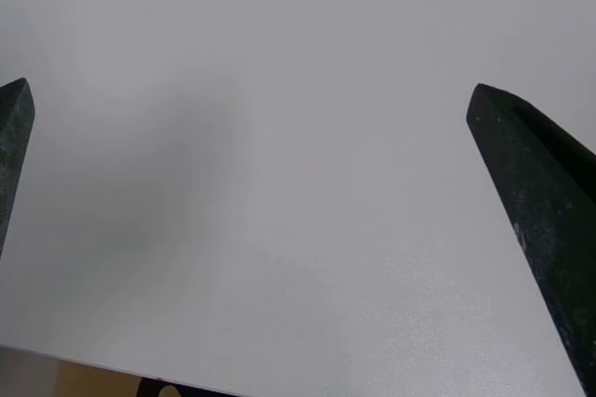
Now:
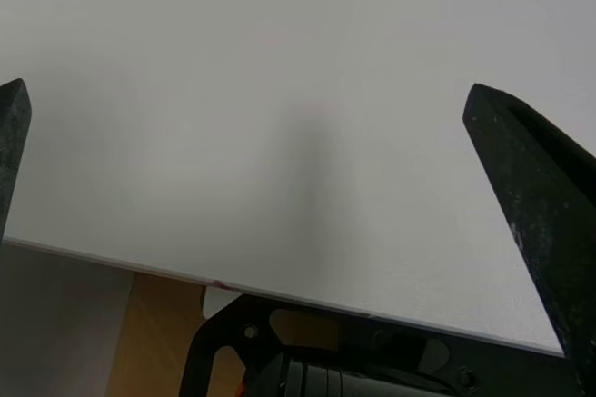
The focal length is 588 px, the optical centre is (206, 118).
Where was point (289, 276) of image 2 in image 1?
[212, 375]
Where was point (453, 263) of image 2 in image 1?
[336, 363]
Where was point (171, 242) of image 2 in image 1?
[119, 347]
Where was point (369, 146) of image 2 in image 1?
[276, 266]
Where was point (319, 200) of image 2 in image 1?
[236, 312]
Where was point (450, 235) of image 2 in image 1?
[335, 341]
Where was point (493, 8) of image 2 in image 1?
[378, 146]
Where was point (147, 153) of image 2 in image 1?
[98, 270]
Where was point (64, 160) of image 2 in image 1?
[28, 275]
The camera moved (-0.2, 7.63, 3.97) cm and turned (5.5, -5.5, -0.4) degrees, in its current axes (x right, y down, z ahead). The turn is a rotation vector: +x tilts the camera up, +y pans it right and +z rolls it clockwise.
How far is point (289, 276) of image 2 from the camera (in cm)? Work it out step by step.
Same point in image 1: (212, 375)
Lens distortion: small
With the camera's turn undone = (212, 375) rotated by (-5.5, 5.5, 0.4) degrees = (268, 447)
Shift in y = 447 - 276 = 171 px
Pixels from centre = 447 - 118 = 329 px
Depth = (focal length × move down - pixels from centre × move ahead) / shift = (588 × 7.63 - 329 × 3.97) / 171 = (4486.44 - 1306.13) / 171 = 3180.31 / 171 = 18.6 cm
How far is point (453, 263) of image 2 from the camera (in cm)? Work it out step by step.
Same point in image 1: (336, 363)
Lens distortion: small
With the camera's turn undone = (336, 363) rotated by (-5.5, 5.5, 0.4) degrees = (402, 441)
Shift in y = 441 - 263 = 178 px
Pixels from centre = 441 - 118 = 323 px
Depth = (focal length × move down - pixels from centre × move ahead) / shift = (588 × 7.63 - 323 × 3.97) / 178 = (4486.44 - 1282.31) / 178 = 3204.13 / 178 = 18.0 cm
